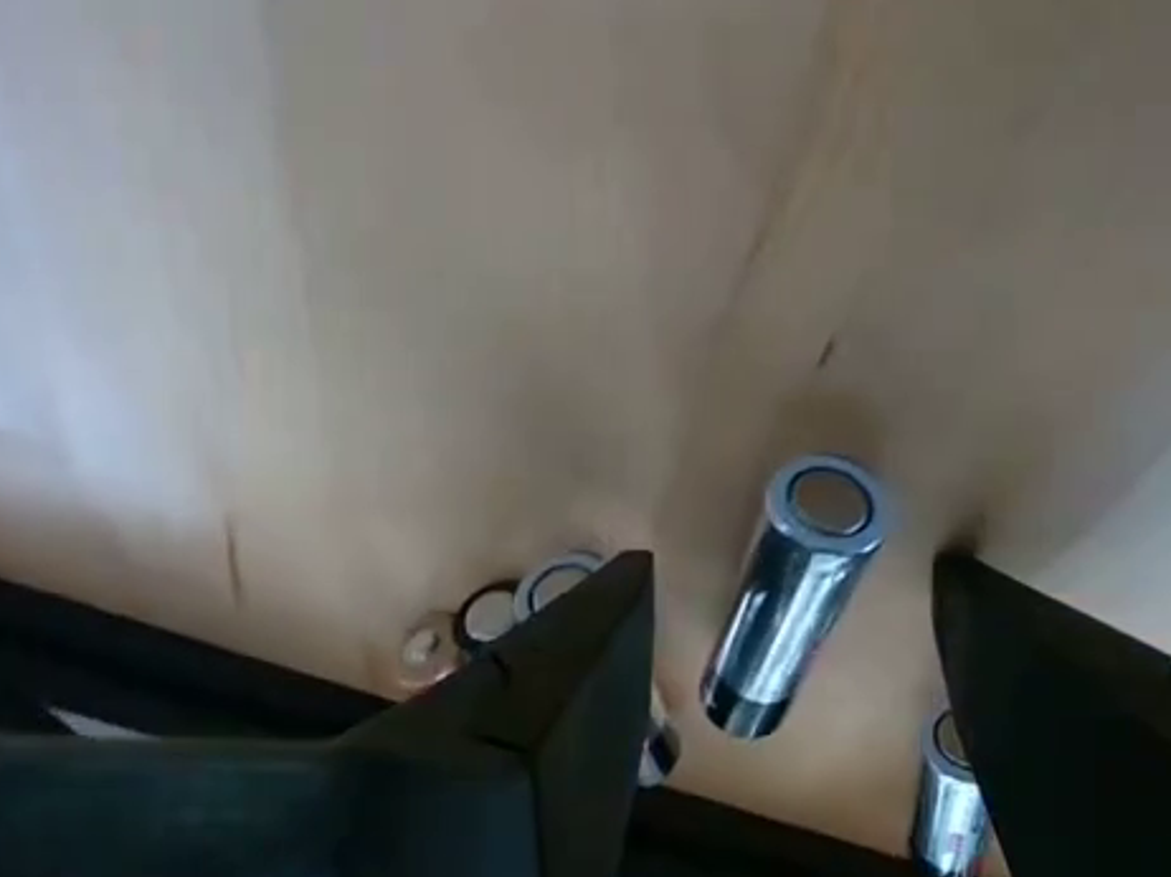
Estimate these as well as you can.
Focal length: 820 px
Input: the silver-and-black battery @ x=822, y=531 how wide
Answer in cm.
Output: 1.3 centimetres
